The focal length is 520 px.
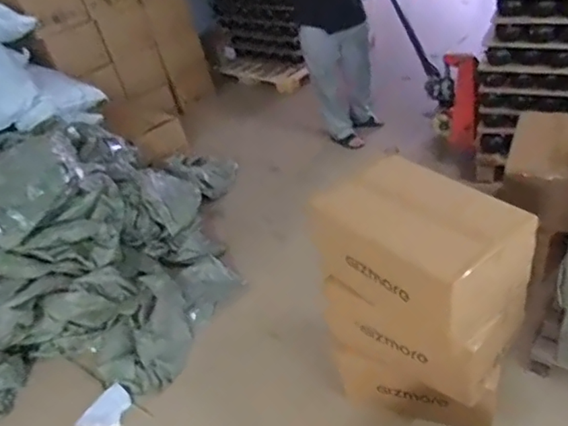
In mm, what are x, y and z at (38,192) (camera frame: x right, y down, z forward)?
(-1000, -61, 2431)

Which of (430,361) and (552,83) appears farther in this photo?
(552,83)

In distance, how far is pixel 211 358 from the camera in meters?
2.201

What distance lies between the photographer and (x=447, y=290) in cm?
114.6

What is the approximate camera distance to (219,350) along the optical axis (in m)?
2.241

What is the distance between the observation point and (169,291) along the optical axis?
233.9 cm

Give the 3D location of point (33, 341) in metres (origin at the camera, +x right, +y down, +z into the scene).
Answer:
(-0.977, 0.533, 2.240)

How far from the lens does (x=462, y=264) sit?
3.732 ft

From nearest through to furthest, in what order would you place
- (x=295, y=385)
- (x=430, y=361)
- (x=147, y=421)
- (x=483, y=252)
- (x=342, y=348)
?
(x=483, y=252)
(x=430, y=361)
(x=342, y=348)
(x=147, y=421)
(x=295, y=385)

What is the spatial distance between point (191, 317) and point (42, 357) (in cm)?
60.0

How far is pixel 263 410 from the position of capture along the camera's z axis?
2030 mm

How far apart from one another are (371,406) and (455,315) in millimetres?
666

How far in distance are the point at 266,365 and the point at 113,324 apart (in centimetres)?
68.7

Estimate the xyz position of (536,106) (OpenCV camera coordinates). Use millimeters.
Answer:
(1308, -549, 2552)

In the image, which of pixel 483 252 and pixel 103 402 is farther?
pixel 103 402

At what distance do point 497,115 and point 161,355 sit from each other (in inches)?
79.20

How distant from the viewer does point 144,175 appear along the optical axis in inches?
108.03

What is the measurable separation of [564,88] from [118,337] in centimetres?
235.8

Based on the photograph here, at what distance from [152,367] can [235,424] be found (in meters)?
0.412

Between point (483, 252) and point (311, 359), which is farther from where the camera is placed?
point (311, 359)

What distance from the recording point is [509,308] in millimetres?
1255

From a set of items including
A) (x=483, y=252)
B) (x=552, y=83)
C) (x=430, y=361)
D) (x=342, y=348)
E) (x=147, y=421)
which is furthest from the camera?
(x=552, y=83)

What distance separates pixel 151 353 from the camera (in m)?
2.152
